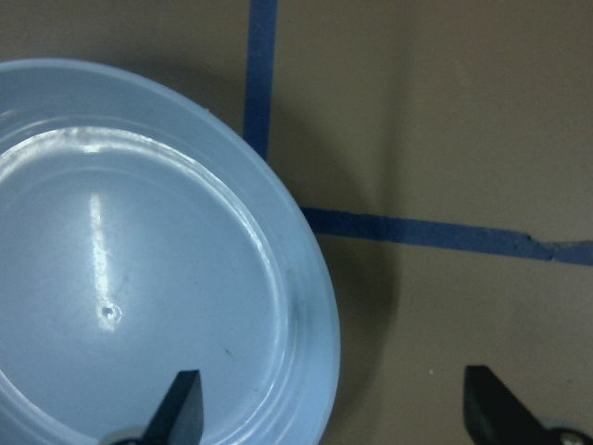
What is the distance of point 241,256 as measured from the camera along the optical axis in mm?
168

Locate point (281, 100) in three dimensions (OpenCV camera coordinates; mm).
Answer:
(-6, -45, 158)

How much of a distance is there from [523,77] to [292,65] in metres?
0.079

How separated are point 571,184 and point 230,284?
0.429 ft

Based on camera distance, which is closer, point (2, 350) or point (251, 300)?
point (251, 300)

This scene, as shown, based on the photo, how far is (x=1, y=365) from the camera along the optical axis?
19.5 cm

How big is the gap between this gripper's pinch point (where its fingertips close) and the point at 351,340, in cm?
2.1

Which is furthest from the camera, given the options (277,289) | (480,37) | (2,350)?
(2,350)

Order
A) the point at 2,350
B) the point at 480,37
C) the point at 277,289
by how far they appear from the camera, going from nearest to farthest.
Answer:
the point at 480,37, the point at 277,289, the point at 2,350

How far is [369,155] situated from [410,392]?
9.9 cm

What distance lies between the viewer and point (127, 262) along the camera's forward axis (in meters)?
0.176

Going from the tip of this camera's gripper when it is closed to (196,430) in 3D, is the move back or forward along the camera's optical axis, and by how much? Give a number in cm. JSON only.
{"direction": "back", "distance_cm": 2.3}

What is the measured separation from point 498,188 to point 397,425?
0.106 metres

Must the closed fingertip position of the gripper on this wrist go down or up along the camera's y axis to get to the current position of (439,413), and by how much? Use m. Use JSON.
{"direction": "down", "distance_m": 0.022}

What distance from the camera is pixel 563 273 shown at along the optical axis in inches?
6.26

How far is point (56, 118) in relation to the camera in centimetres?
15.7

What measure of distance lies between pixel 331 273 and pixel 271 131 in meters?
0.060

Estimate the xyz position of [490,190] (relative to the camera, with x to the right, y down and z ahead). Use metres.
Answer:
(0.070, -0.012, 0.156)

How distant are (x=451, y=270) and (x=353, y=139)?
6.2 centimetres

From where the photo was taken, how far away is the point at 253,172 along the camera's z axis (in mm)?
157

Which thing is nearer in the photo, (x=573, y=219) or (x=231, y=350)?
(x=573, y=219)

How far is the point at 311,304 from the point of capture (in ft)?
0.537

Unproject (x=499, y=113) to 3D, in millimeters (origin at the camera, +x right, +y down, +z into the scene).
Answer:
(70, -38, 150)

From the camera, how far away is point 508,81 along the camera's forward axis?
147 mm

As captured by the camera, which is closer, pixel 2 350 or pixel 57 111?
pixel 57 111

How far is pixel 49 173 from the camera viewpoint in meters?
0.169

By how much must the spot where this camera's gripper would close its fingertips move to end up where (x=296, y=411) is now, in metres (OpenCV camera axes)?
(-0.012, 0.017, 0.011)
